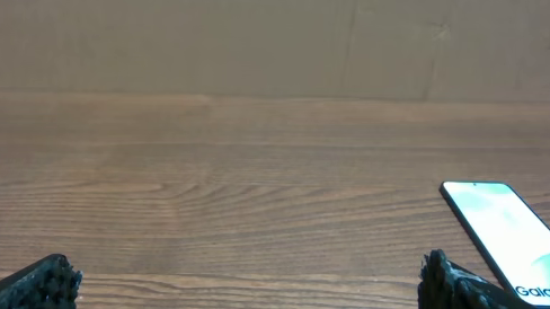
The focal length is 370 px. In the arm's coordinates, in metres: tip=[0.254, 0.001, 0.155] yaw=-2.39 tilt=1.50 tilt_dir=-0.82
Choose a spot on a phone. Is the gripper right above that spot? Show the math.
Phone: pixel (538, 268)
Where the gripper would land: below the image
Error right in the image ≈ 0.248 m
Error up in the image ≈ 0.145 m
Image right, in the arm's axes = (cos(yaw), sin(yaw)) = (cos(-2.39), sin(-2.39)) = (-0.731, -0.683)
Image up, in the arm's axes = (-sin(yaw), cos(yaw)) = (0.683, -0.731)
Move = error right × image right + error up × image up = 0.248 × (-0.731, -0.683) + 0.145 × (0.683, -0.731) = (-0.082, -0.275) m
Goal = tip + move = (0.254, 0.001) + (-0.082, -0.275) = (0.172, -0.274) m
Distance to move = √((-0.082)² + (-0.275)²) = 0.287 m
Lined up (within 0.02 m)? 0.287 ≥ 0.02, so no
